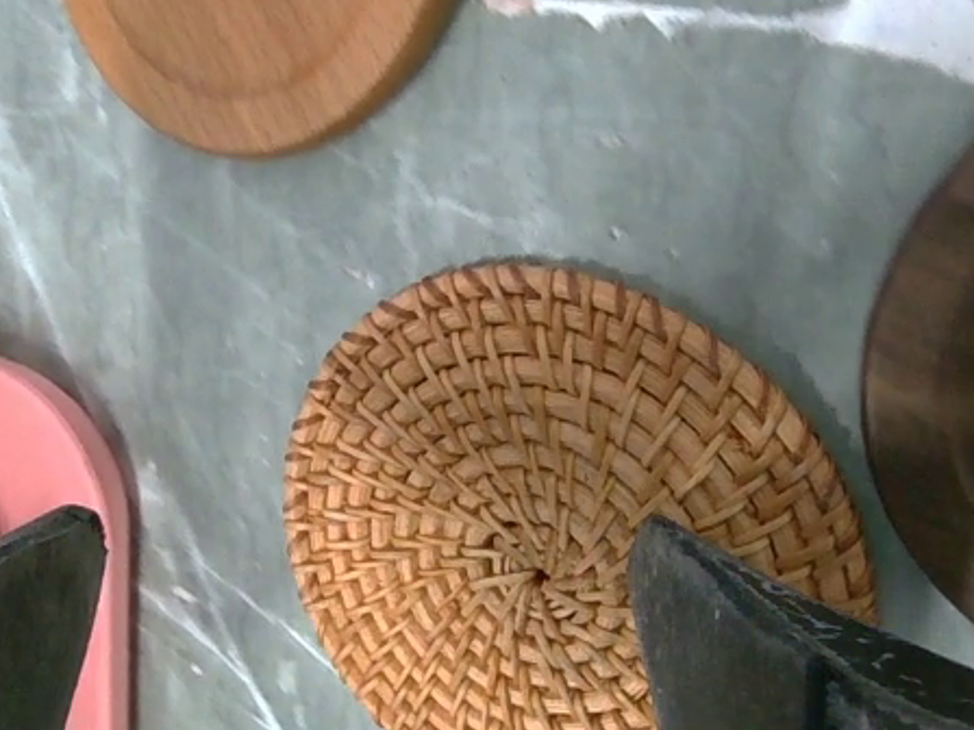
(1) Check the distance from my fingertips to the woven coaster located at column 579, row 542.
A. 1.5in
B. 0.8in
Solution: A. 1.5in
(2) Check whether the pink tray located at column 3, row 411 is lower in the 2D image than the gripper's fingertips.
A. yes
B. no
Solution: B. no
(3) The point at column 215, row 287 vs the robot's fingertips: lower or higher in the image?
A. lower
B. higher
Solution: B. higher
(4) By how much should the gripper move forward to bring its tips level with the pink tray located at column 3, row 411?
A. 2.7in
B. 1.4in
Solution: A. 2.7in
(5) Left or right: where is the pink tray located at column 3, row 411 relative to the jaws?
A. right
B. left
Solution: B. left
